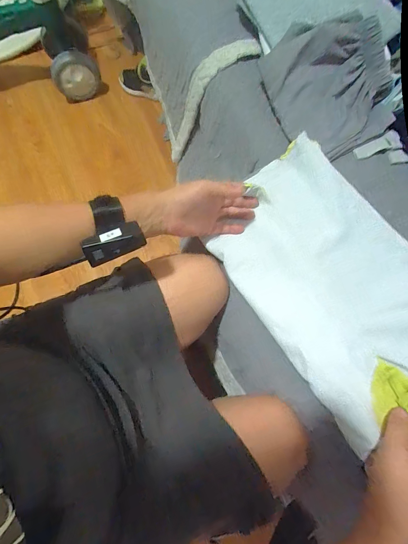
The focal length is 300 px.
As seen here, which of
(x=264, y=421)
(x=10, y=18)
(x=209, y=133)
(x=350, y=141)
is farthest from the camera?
(x=10, y=18)

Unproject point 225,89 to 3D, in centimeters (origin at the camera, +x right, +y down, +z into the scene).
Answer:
(4.4, -37.1, 60.2)

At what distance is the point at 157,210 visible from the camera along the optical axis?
38.5 cm

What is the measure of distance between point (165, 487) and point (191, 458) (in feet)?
0.139

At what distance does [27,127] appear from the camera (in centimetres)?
108.9

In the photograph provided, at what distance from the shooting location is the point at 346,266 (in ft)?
1.465

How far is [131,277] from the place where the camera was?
1.392ft

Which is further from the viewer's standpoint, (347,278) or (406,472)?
(347,278)

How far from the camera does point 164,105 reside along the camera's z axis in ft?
2.840

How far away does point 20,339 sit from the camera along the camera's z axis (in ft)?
1.237

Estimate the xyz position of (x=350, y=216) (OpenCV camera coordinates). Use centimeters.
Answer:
(22.5, -8.5, 45.6)

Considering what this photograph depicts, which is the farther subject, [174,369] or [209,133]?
[209,133]

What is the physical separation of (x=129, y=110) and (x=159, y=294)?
0.901 meters

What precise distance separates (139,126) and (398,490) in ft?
3.701

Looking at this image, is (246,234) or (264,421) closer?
(264,421)

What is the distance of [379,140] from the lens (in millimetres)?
503

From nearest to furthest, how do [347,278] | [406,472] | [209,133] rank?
[406,472], [347,278], [209,133]

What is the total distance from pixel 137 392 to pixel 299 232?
333 millimetres

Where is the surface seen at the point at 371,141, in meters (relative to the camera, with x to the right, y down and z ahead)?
(0.285, -0.222, 0.504)

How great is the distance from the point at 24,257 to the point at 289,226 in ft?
1.186

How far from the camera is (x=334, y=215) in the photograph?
45.7 centimetres

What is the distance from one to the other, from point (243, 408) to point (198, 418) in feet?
0.226

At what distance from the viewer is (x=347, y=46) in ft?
1.557
